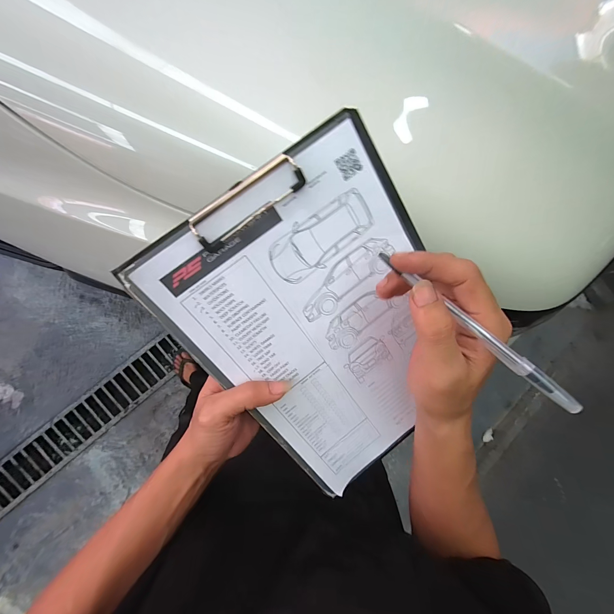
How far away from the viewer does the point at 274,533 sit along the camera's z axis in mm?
270

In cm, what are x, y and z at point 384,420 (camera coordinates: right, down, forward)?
(8.5, 12.5, 30.7)

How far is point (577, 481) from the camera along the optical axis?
1.129 metres

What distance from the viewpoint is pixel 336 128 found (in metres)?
0.227

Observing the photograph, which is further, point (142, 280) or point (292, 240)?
point (292, 240)

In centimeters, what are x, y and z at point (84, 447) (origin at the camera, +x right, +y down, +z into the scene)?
(-101.9, 64.3, 128.2)

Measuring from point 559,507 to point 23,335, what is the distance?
2.454 meters

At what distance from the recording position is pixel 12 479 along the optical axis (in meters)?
1.200

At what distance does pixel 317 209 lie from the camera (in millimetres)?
241

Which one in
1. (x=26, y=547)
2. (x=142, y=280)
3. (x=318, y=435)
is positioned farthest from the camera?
(x=26, y=547)

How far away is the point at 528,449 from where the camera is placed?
140.2cm

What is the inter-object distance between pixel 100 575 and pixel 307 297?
0.305 m

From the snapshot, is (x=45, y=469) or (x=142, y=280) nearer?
(x=142, y=280)

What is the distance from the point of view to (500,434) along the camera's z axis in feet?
5.035

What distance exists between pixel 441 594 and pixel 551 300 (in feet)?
1.609

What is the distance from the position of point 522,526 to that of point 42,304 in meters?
2.422

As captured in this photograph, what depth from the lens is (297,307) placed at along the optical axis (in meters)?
0.255

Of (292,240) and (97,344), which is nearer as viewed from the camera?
(292,240)

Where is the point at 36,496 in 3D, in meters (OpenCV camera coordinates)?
(-1.184, 0.830, 1.228)

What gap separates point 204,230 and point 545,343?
6.703ft

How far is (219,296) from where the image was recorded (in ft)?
0.768

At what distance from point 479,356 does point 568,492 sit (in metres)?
1.544

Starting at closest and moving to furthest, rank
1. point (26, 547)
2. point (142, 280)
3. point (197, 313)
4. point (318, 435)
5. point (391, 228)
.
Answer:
point (142, 280)
point (197, 313)
point (391, 228)
point (318, 435)
point (26, 547)
